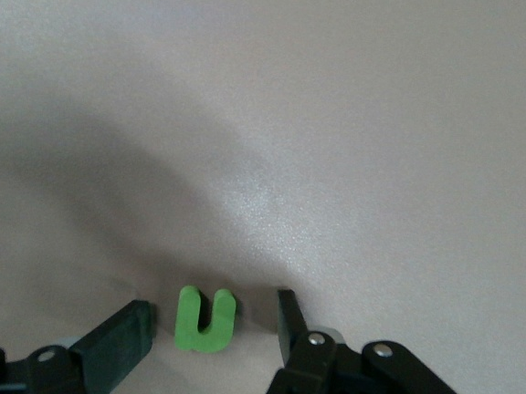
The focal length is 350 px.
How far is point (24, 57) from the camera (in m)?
0.14
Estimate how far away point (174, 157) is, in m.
0.15
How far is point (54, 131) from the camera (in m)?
0.14
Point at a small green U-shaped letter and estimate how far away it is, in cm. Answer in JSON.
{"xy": [212, 339], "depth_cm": 14.1}
